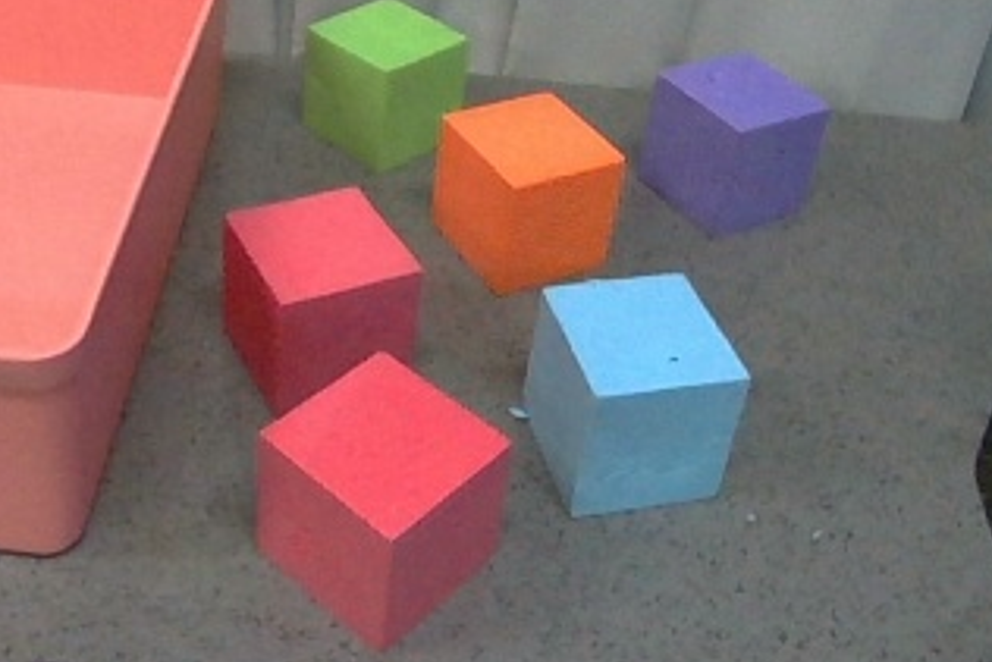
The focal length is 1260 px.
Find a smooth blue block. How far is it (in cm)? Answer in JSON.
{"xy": [635, 393], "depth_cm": 42.6}
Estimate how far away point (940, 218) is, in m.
0.636
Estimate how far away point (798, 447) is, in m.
0.493
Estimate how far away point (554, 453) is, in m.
0.465
